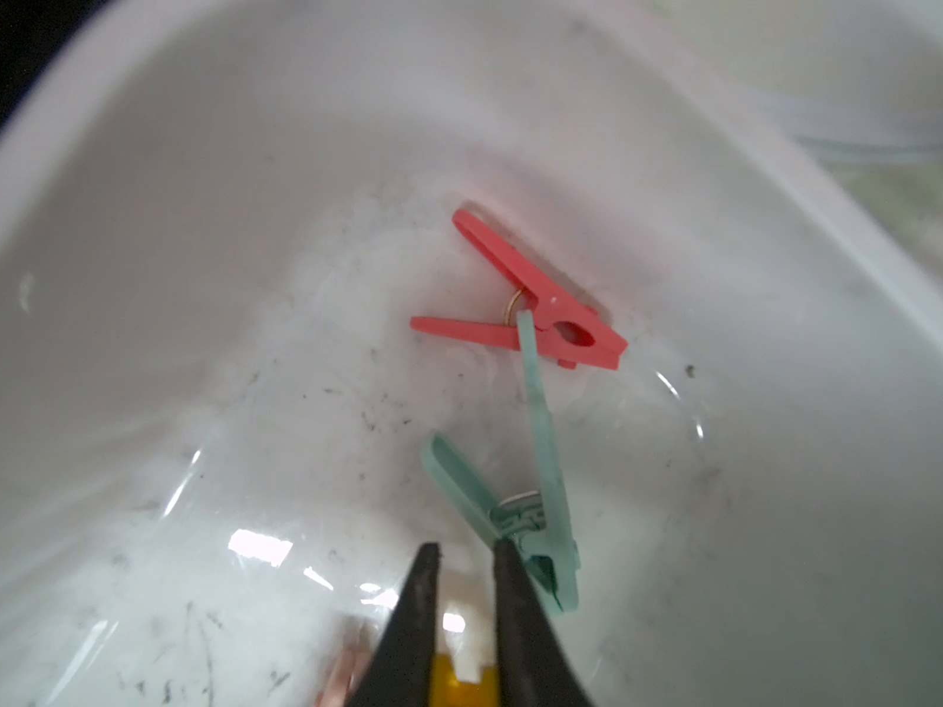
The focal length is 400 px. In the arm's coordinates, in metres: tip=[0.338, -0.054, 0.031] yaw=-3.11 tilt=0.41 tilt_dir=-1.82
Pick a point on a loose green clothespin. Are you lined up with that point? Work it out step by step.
Loose green clothespin: pixel (551, 465)
Going straight down, the gripper lands at: (463, 522)
Offset right in the picture ≈ 0.023 m
Offset up in the picture ≈ 0.019 m
Picture right, in the arm's axes = (cos(yaw), sin(yaw)) = (cos(-3.11), sin(-3.11)) = (-1.000, -0.032)
Picture up, in the arm's axes = (-sin(yaw), cos(yaw)) = (0.032, -1.000)
Move = offset right · picture right + offset up · picture up = 0.023 · (-1.000, -0.032) + 0.019 · (0.032, -1.000) = (-0.022, -0.020) m
New position = tip + move = (0.338, -0.054) + (-0.022, -0.020) = (0.316, -0.074) m
Length of the move = √((-0.022)² + (-0.020)²) = 0.030 m
Lined up (within 0.02 m)? 0.030 ≥ 0.02, so no
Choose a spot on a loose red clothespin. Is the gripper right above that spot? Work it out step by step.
Loose red clothespin: pixel (555, 306)
Going straight down, the gripper lands at: (463, 522)
Offset right in the picture ≈ 0.024 m
Offset up in the picture ≈ 0.058 m
Picture right, in the arm's axes = (cos(yaw), sin(yaw)) = (cos(-3.11), sin(-3.11)) = (-1.000, -0.032)
Picture up, in the arm's axes = (-sin(yaw), cos(yaw)) = (0.032, -1.000)
Move = offset right · picture right + offset up · picture up = 0.024 · (-1.000, -0.032) + 0.058 · (0.032, -1.000) = (-0.022, -0.059) m
New position = tip + move = (0.338, -0.054) + (-0.022, -0.059) = (0.316, -0.113) m
Length of the move = √((-0.022)² + (-0.059)²) = 0.063 m
Lined up (within 0.02 m)? 0.063 ≥ 0.02, so no
